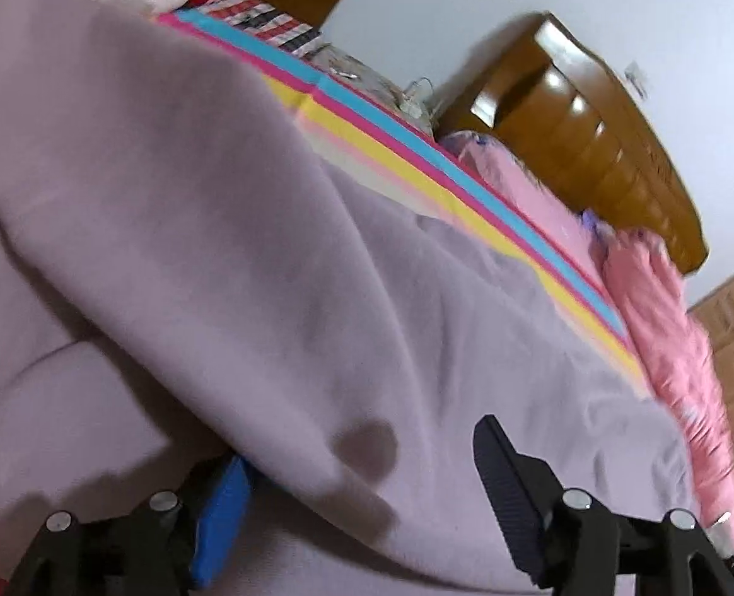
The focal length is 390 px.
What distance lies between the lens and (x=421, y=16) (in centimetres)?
115.8

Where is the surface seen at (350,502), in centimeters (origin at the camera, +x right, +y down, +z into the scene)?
(-0.6, 6.6, 11.4)

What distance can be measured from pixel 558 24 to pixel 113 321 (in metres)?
1.626

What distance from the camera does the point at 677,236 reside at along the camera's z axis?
1.590 m

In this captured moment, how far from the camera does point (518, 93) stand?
123.8 centimetres

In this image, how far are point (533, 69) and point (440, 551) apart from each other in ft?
5.062

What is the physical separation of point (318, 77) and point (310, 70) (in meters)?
0.015

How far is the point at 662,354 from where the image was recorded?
88.5cm

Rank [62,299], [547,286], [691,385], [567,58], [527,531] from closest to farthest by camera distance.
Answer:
[527,531], [62,299], [547,286], [691,385], [567,58]

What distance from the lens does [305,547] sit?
11.4 cm

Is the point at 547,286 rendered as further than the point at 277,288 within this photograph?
Yes

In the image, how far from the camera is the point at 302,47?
102.4cm

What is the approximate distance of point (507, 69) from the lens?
120.7 cm

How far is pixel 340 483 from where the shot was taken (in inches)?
4.47

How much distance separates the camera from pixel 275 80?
303 millimetres

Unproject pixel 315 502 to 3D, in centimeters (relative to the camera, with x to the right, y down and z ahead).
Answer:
(-1.6, 6.4, 11.0)

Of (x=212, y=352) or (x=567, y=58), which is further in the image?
(x=567, y=58)

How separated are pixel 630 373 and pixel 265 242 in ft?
1.764

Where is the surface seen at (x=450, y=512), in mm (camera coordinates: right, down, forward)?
(38, 96, 154)

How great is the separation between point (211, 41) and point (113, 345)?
31.4 cm

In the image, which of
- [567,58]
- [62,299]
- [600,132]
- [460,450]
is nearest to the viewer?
[62,299]

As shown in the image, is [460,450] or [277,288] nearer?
[277,288]
